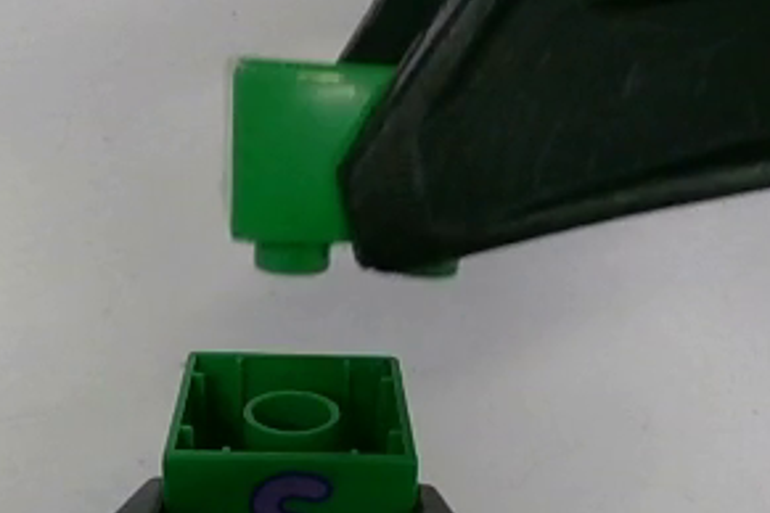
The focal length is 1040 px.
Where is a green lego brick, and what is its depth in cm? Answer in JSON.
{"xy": [289, 461], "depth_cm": 12.8}
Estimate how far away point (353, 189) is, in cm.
10.4
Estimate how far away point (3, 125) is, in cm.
31.7
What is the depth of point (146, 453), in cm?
33.0
